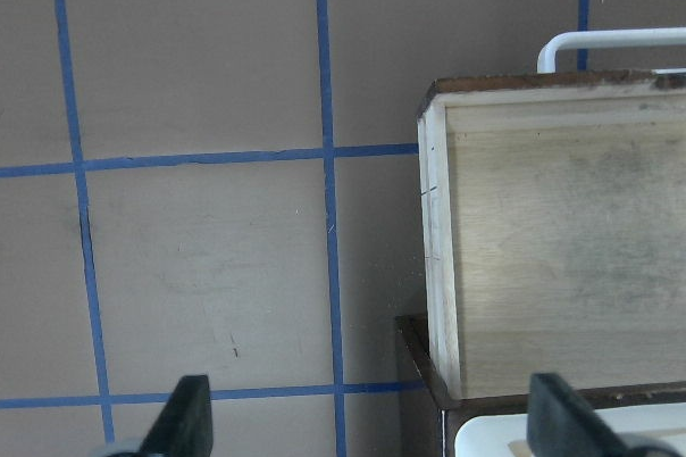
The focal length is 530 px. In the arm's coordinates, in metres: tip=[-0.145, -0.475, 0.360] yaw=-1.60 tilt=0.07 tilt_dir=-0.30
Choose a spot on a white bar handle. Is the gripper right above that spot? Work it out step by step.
White bar handle: pixel (659, 35)
Where the gripper would land: (345, 238)
Error right in the picture ≈ 0.214 m
Error up in the picture ≈ 0.153 m
Picture right, in the arm's axes = (cos(yaw), sin(yaw)) = (cos(-1.60), sin(-1.60)) = (-0.029, -1.000)
Picture up, in the arm's axes = (-sin(yaw), cos(yaw)) = (1.000, -0.029)
Move = error right × picture right + error up × picture up = 0.214 × (-0.029, -1.000) + 0.153 × (1.000, -0.029) = (0.147, -0.218) m
New position = tip + move = (-0.145, -0.475) + (0.147, -0.218) = (0.002, -0.693) m
Distance to move = √(0.147² + (-0.218)²) = 0.263 m
Lined up (within 0.02 m)? 0.263 ≥ 0.02, so no
